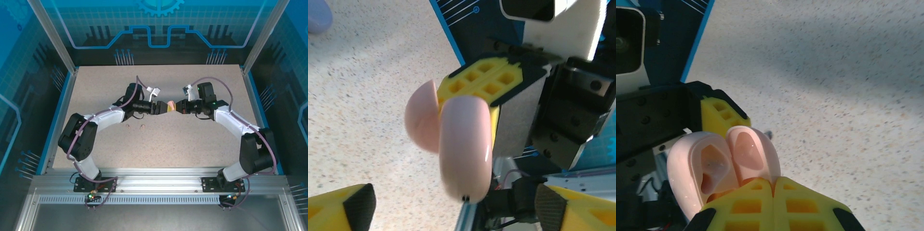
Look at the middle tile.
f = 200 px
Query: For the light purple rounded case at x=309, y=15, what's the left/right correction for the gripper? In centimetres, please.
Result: left: 16.0 cm
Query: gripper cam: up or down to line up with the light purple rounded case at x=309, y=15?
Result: up
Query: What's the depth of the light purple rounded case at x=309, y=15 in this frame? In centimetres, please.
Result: 21.4 cm
